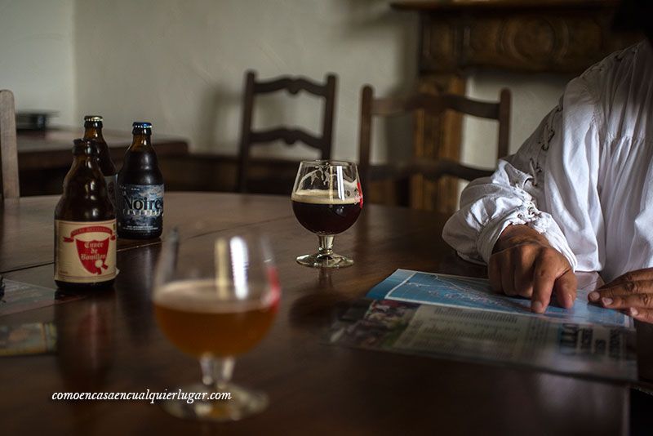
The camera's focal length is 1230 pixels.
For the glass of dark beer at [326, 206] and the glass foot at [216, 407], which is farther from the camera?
the glass of dark beer

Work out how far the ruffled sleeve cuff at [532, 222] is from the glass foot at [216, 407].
2.3 feet

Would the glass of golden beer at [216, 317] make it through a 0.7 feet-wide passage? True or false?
true

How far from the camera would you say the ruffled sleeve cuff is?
5.3 feet

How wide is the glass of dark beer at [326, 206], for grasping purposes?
0.3 feet

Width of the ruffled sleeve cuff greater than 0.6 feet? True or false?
false

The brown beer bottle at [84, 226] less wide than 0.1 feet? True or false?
false

